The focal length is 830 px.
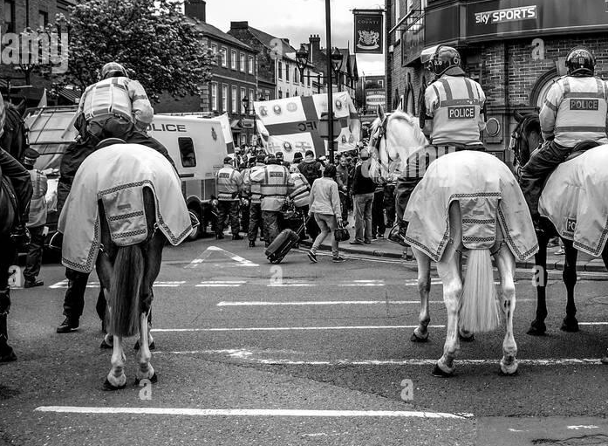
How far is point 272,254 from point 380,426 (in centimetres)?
1020

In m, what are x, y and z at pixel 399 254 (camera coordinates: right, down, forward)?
(1.86, 0.61, 16.00)

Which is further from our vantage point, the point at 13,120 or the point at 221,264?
the point at 221,264

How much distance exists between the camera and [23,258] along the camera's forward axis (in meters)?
16.3

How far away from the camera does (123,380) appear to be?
6.25 m

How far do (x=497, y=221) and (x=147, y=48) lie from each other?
31371 mm

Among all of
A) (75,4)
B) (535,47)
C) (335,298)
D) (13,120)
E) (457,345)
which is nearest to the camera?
(457,345)

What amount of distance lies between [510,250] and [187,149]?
55.4 ft

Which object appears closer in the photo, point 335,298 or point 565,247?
point 565,247

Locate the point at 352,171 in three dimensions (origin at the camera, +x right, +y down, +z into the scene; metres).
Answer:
(1.17, -1.23, 19.82)

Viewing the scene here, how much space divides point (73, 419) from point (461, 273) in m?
3.09

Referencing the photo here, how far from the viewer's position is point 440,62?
7.36 m

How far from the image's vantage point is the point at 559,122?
273 inches

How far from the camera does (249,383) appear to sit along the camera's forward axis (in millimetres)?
6326

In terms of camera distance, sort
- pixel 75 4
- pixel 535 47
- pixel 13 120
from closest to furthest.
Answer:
pixel 13 120 → pixel 535 47 → pixel 75 4

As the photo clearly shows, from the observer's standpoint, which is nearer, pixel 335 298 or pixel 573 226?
pixel 573 226

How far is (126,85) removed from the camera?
24.3ft

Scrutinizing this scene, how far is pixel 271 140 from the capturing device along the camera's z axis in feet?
87.3

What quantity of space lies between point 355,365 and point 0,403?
260 cm

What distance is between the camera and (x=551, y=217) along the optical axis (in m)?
6.76

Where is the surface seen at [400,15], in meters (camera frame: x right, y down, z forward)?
(3.31, -7.11, 28.17)

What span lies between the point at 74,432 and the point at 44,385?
53.2 inches

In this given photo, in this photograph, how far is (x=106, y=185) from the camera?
20.7ft
